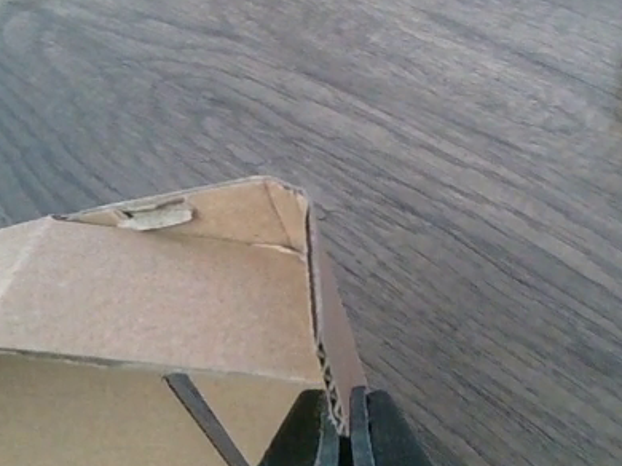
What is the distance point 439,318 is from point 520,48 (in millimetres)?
144

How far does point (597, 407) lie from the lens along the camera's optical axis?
0.187m

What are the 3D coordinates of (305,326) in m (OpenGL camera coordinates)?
(-0.001, -0.015, -0.099)

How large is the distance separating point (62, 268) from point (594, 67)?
0.250 meters

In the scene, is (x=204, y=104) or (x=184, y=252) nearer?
(x=184, y=252)

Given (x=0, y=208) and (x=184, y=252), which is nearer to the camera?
(x=184, y=252)

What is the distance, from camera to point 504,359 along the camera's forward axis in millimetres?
202

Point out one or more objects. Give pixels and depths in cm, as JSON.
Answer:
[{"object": "upright side wall", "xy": [114, 299], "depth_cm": 9.0}]

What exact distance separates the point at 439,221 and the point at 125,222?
15.7 centimetres

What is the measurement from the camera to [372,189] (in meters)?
0.256

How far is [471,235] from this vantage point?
0.761ft

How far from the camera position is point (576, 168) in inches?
9.37

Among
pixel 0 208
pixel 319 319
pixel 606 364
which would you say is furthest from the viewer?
pixel 0 208

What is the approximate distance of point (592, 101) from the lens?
0.837 feet

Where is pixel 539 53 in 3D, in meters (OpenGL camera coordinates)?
(0.105, 0.083, -0.278)

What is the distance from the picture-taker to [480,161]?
25.0 cm

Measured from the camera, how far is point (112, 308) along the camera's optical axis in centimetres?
8.9

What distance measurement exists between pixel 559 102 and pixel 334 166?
100mm
